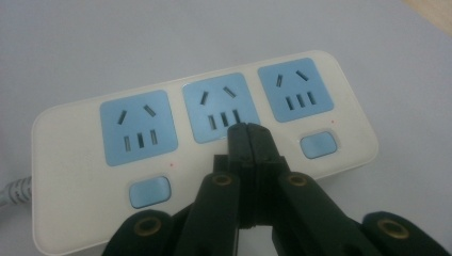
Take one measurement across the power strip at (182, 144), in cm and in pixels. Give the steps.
Actual span ≈ 16.4 cm
Edge pixels: (33, 188), (354, 94)
Apparent span = √((354 - 33)² + (188 - 94)²) = 334 px
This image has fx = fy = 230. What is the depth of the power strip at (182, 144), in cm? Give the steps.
Depth = focal length · actual span / apparent span = 230 · 16.4 / 334 = 11.3 cm
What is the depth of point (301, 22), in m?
0.18
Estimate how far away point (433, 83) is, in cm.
16.7
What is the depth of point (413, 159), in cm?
14.7
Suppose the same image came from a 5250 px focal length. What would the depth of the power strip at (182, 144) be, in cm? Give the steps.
Depth = focal length · actual span / apparent span = 5250 · 16.4 / 334 = 257.8 cm
